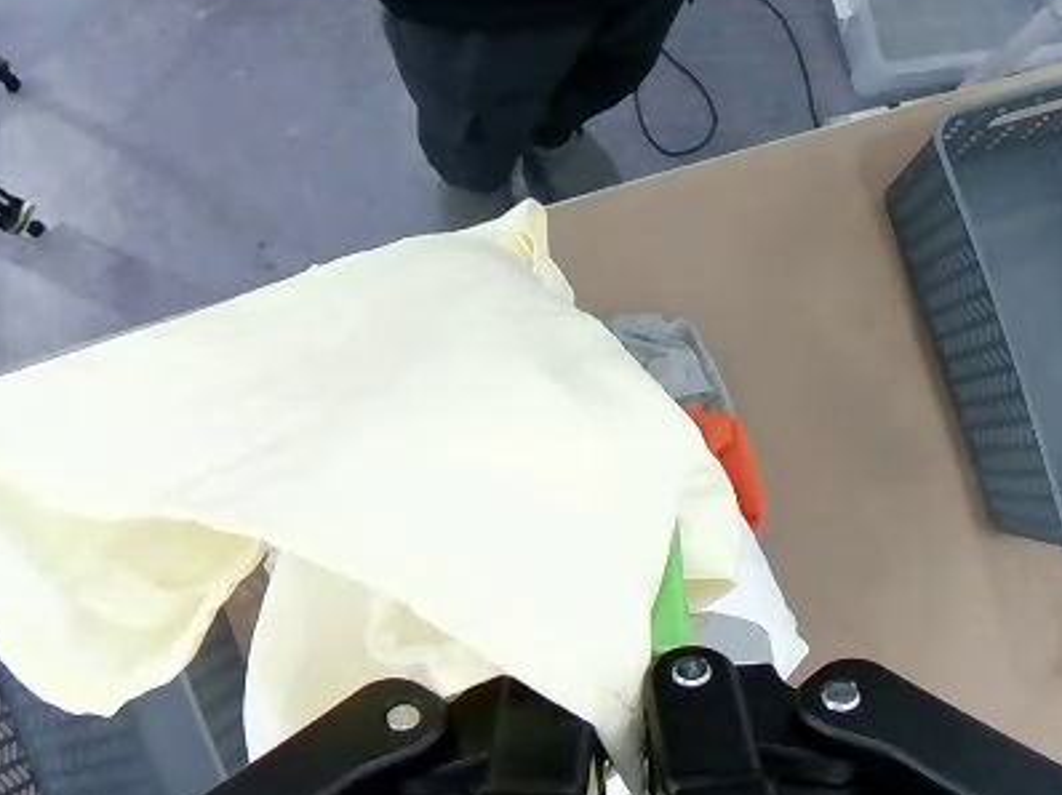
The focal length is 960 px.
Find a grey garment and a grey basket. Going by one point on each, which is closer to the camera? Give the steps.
Grey garment: at (700, 377), depth: about 63.5 cm
Grey basket: at (1060, 217), depth: about 70.5 cm
Comparison: 63.5 < 70.5
Answer: grey garment
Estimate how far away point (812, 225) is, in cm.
69.0
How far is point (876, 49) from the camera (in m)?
1.53
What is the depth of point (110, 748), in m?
0.56
